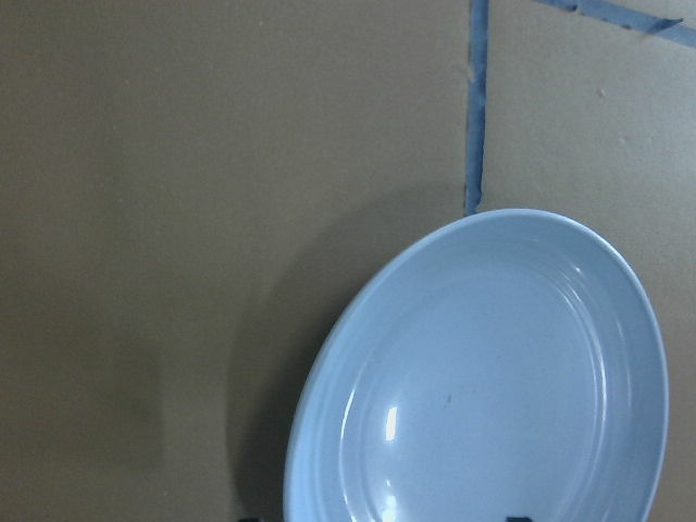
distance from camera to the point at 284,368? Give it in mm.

Around 191 millimetres.

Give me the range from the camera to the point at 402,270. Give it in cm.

Around 18.4 centimetres.

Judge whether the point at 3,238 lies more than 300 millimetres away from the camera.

No.

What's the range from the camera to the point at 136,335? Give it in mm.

Around 168 millimetres.

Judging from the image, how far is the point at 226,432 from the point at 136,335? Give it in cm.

Around 4.8 centimetres.

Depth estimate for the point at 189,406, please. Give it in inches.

Around 7.0 inches.

